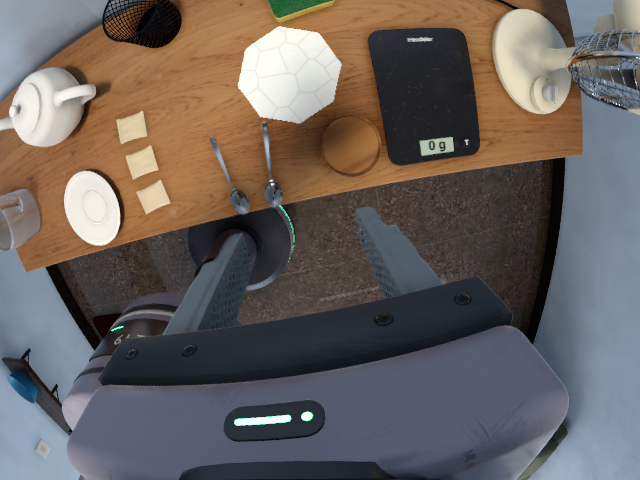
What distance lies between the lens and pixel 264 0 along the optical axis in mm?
347

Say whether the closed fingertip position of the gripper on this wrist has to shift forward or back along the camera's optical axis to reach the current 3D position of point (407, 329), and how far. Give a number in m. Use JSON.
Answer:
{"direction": "back", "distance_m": 0.123}

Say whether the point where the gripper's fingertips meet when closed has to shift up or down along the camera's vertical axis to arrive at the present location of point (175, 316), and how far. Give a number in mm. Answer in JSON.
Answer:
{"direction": "down", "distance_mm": 31}

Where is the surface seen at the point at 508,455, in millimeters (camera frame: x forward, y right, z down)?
(35, 33, 38)

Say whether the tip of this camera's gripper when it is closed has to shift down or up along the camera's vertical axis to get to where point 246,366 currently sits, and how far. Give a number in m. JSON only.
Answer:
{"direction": "down", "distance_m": 0.030}

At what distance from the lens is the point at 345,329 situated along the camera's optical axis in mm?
67

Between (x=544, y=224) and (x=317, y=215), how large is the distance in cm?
135.6

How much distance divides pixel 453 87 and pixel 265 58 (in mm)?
298

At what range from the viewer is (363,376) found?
52 mm

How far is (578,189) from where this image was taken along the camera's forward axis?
111.5cm

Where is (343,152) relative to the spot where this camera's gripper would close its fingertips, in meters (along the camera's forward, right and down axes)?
(0.240, 0.046, -0.128)

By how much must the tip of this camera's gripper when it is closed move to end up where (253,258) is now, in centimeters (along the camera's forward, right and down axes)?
(81.9, -21.8, 6.5)

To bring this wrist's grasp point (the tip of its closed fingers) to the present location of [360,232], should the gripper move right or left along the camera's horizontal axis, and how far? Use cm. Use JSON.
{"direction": "right", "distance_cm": 3.5}

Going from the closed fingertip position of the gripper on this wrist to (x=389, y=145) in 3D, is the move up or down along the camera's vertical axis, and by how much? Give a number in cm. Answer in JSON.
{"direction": "up", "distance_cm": 14.5}

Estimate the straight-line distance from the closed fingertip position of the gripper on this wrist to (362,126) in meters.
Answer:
0.29

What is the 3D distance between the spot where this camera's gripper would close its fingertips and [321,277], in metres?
1.30

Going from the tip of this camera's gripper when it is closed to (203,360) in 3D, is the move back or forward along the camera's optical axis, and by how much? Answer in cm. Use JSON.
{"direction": "back", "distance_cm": 12.0}

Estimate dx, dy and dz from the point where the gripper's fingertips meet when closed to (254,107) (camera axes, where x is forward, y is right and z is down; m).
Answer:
(0.232, -0.090, -0.202)

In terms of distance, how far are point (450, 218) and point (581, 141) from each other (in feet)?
3.07

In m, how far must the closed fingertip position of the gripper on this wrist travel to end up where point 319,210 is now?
1.15
